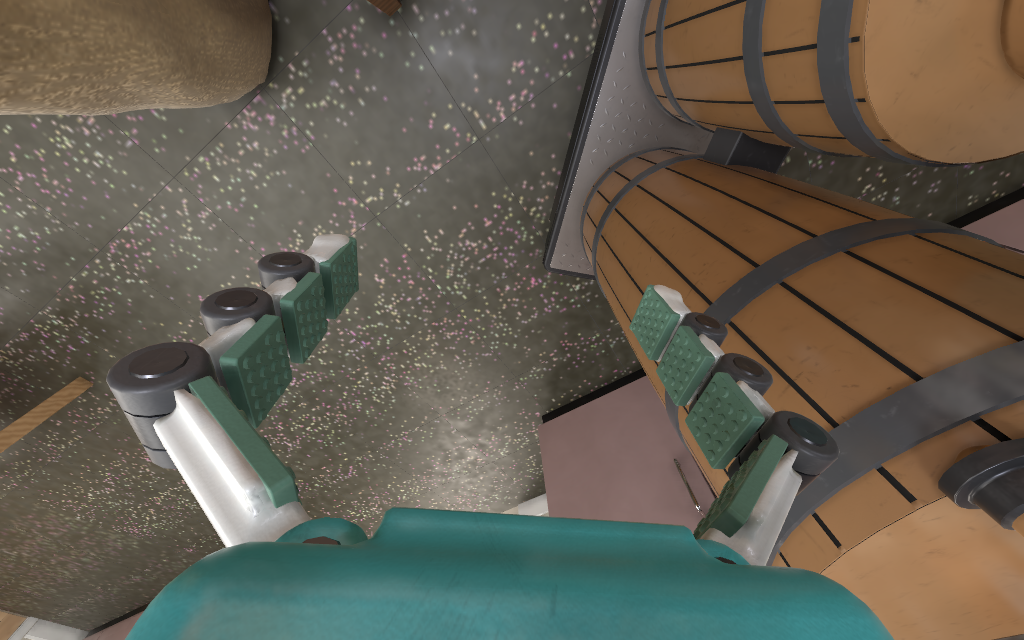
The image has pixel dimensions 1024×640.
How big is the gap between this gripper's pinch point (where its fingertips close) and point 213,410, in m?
0.103

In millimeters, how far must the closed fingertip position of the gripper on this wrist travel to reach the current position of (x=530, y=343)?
1262

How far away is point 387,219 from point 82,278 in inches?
41.01

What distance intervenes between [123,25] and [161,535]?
262.2cm

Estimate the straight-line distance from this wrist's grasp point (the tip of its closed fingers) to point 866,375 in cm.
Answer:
29.3

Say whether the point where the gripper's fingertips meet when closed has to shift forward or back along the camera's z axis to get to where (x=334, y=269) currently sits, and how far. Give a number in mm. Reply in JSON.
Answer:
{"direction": "back", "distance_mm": 31}

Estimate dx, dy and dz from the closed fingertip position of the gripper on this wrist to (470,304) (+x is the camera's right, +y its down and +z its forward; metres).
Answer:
(-0.146, -0.042, 1.151)

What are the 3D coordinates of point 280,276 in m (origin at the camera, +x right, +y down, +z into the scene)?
(-0.067, -0.013, 0.105)

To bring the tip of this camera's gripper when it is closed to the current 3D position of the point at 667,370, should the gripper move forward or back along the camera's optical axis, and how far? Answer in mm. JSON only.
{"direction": "back", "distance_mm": 20}

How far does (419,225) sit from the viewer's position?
44.81 inches

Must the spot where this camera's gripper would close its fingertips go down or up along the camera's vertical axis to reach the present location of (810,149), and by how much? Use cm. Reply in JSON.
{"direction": "up", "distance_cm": 21.9}

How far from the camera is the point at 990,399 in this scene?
21.4 cm

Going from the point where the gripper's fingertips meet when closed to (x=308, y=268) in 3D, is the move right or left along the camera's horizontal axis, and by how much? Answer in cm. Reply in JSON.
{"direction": "left", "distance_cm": 5.9}

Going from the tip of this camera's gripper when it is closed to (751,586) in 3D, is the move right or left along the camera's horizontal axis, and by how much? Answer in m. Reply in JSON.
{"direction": "right", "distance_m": 0.031}

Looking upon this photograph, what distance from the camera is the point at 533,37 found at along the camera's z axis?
2.943 feet

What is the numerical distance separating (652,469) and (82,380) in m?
2.127

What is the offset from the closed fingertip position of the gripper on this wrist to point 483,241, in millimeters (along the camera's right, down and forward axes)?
(-90, -241, 1026)

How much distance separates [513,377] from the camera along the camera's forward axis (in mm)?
1495

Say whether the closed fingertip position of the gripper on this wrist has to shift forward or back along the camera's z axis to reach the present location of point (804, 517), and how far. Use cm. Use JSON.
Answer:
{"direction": "forward", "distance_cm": 12.1}

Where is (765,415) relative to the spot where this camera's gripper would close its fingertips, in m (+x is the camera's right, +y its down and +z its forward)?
(0.071, 0.040, -0.052)
